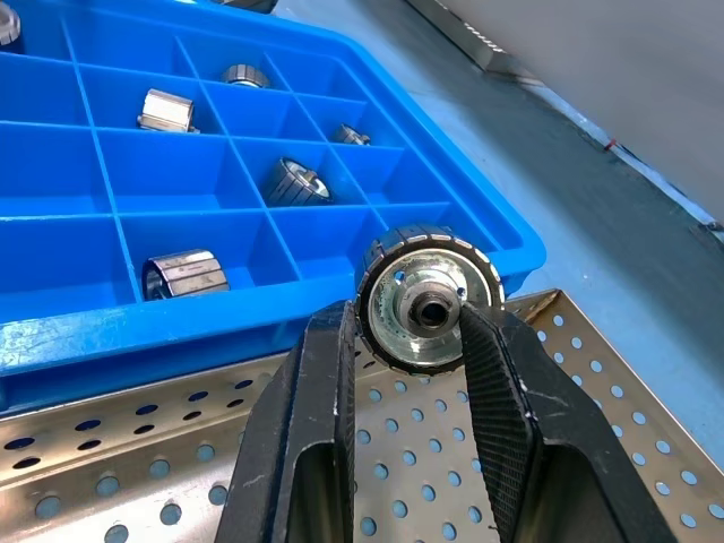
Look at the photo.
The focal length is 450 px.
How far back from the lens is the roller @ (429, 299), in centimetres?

about 10 centimetres

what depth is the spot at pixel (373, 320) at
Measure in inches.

about 4 inches

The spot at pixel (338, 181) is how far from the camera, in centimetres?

about 24 centimetres

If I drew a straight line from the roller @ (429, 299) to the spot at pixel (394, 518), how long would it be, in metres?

about 0.10 metres

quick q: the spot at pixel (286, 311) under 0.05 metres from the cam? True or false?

false

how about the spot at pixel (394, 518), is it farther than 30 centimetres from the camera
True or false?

false

